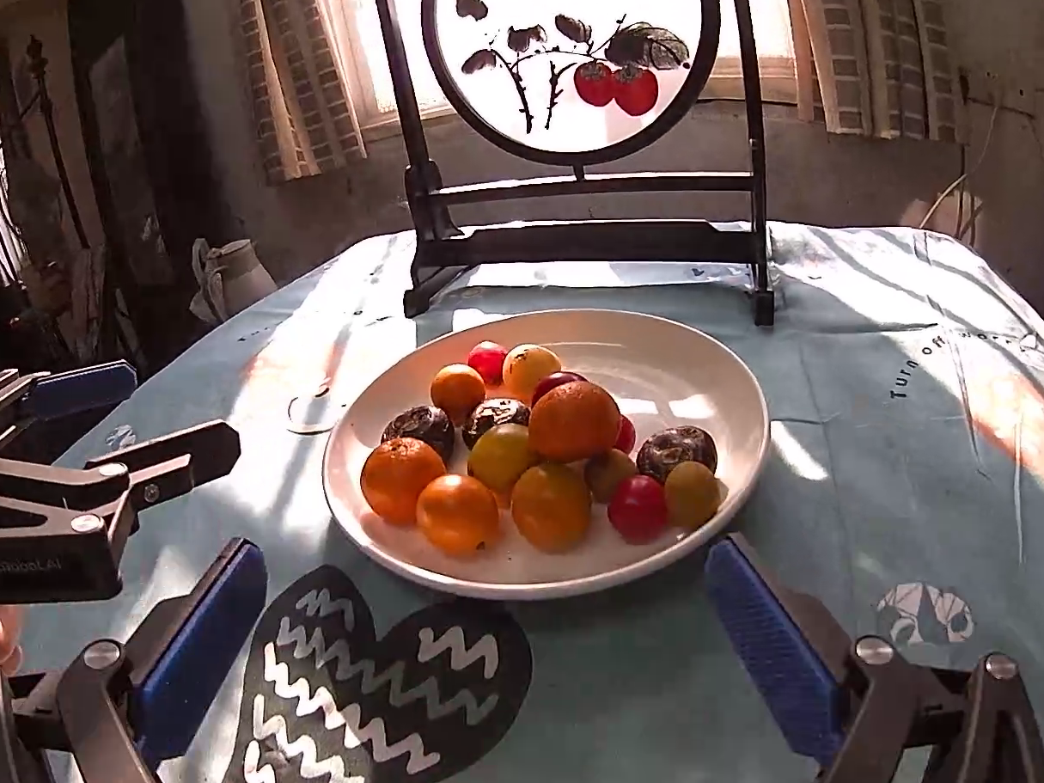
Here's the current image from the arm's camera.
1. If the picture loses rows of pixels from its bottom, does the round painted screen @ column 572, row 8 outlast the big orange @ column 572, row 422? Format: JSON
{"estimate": "yes"}
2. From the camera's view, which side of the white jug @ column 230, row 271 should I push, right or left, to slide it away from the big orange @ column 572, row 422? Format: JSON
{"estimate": "right"}
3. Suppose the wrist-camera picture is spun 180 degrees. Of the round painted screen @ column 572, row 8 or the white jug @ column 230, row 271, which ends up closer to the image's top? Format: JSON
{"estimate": "the white jug"}
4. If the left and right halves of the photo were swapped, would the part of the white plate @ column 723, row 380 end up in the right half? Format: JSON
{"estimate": "no"}
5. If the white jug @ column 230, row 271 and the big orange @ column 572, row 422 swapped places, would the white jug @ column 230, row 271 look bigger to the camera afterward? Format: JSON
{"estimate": "yes"}
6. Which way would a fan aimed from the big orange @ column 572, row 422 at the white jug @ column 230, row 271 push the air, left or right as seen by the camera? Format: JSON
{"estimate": "left"}
